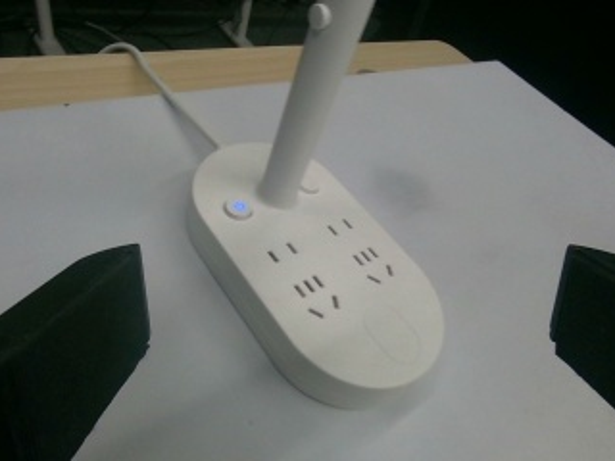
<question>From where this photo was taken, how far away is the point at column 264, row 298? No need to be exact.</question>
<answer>0.20 metres.</answer>
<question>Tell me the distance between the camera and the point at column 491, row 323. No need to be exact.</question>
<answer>0.28 metres.</answer>
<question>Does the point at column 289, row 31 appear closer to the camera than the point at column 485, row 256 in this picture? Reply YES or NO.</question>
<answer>NO.</answer>
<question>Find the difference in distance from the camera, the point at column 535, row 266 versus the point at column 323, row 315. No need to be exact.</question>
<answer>0.13 metres.</answer>
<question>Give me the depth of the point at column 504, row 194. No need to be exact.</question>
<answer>0.39 metres.</answer>
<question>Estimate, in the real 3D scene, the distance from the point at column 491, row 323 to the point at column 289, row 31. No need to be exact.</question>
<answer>2.07 metres.</answer>
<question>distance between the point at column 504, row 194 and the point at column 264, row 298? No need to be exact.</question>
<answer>0.28 metres.</answer>
